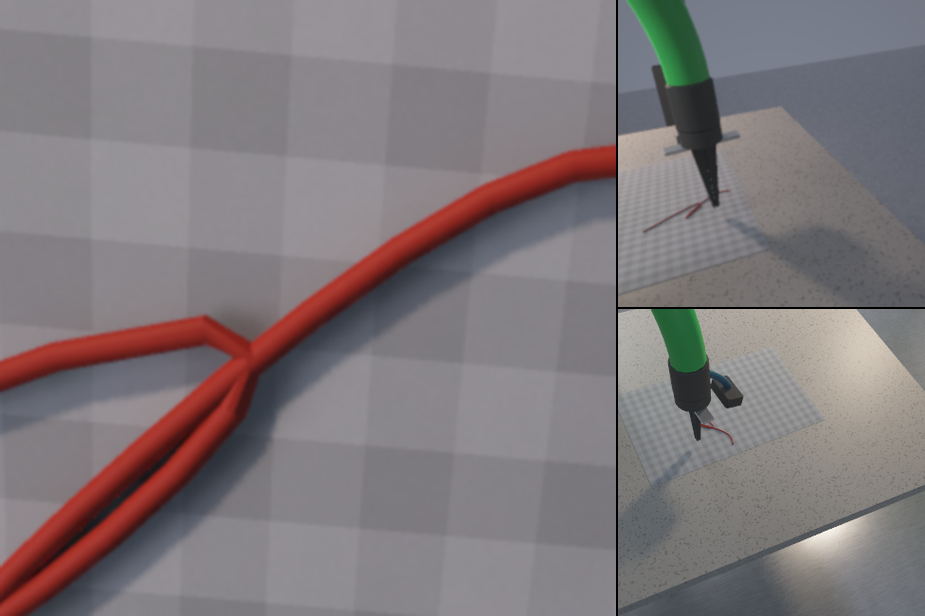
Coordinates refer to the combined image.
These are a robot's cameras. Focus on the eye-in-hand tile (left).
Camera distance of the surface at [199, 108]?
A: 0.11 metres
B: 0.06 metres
A: 0.11 metres
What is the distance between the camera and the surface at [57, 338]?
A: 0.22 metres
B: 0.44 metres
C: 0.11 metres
C: 0.11 metres
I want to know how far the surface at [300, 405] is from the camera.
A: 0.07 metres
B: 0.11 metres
B: 0.11 metres
